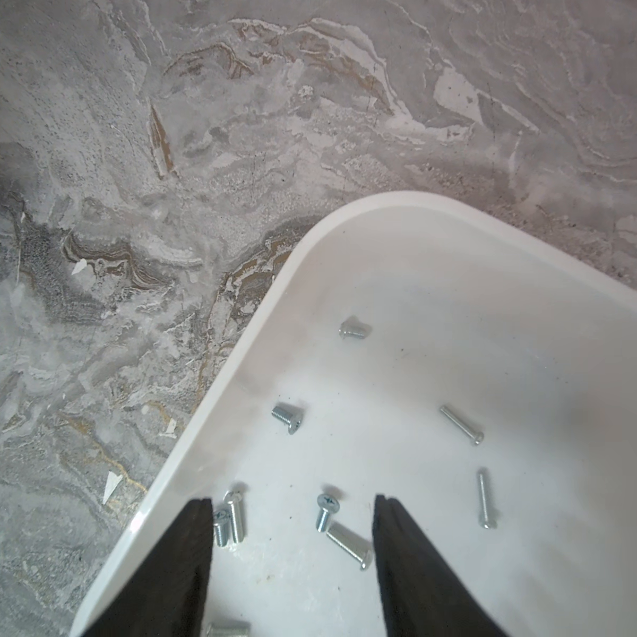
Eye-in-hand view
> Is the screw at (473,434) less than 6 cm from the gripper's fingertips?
no
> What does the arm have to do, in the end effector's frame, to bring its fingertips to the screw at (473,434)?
right 8.9 cm, down 4.4 cm and forward 7.4 cm
